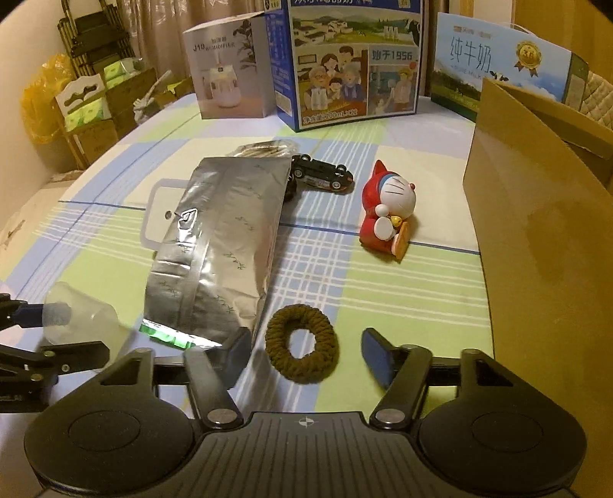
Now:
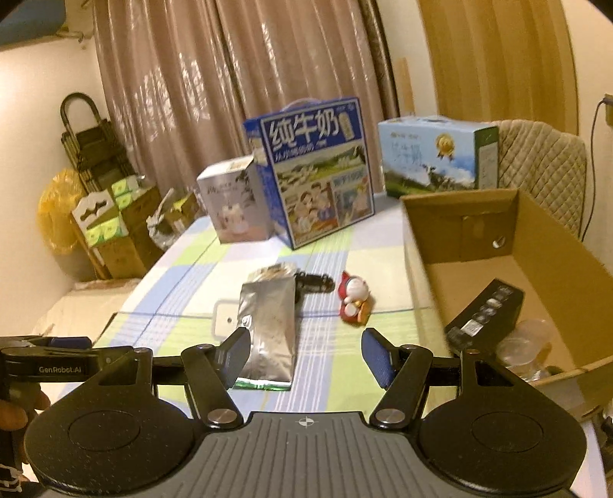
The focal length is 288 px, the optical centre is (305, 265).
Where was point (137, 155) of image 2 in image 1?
[140, 41]
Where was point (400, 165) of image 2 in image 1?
[458, 66]
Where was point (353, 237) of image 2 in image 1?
[385, 131]
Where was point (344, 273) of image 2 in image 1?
[377, 165]
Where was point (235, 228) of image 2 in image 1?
[224, 98]
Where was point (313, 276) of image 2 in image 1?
[323, 164]
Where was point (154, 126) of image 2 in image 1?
[163, 10]
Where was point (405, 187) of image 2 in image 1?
[460, 94]
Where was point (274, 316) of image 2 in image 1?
[240, 217]
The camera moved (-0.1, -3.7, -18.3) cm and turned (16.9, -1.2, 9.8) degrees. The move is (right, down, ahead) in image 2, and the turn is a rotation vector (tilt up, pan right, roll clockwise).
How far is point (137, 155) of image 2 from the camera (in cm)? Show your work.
In image 1: (140, 41)
Lens distortion: too large to triangulate
Depth by eye ~ 173.7 cm
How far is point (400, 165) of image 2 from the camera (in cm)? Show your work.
In image 1: (458, 66)
Lens distortion: too large to triangulate
Depth by eye ~ 64.3 cm
